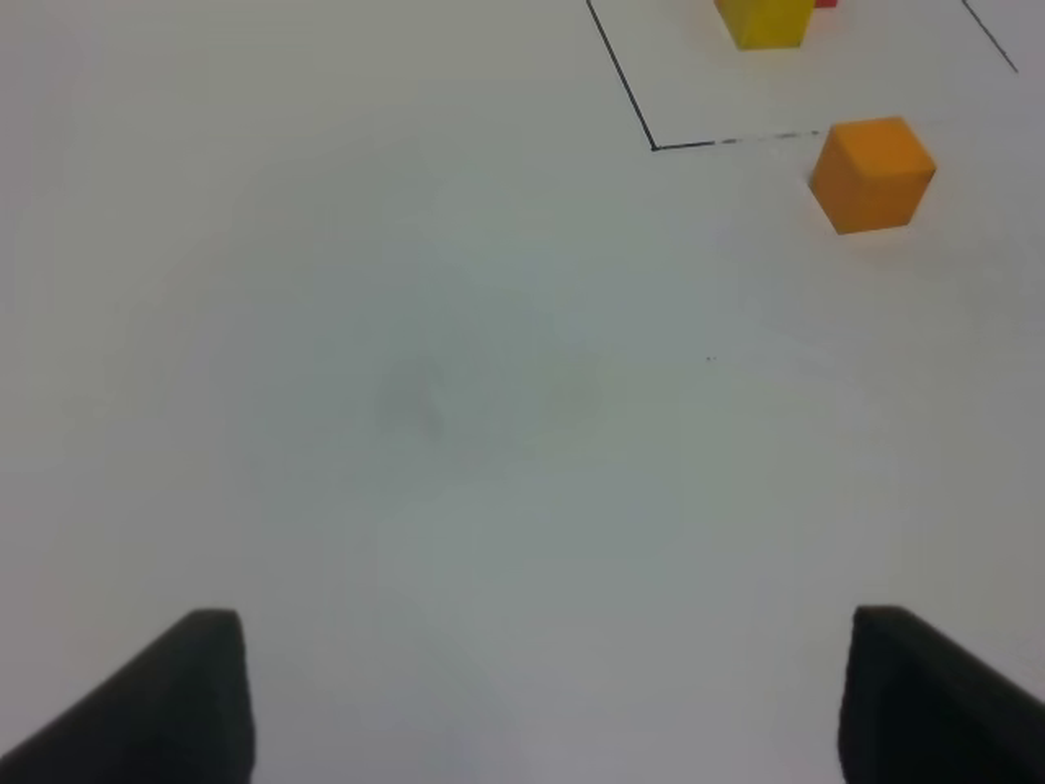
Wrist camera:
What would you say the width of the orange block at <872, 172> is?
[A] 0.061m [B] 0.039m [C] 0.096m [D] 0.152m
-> [A]
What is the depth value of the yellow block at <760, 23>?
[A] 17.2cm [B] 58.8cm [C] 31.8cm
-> [B]
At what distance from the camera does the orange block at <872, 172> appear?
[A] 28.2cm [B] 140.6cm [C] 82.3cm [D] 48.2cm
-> [D]
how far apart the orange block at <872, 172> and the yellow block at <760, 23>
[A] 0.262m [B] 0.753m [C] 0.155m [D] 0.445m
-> [C]
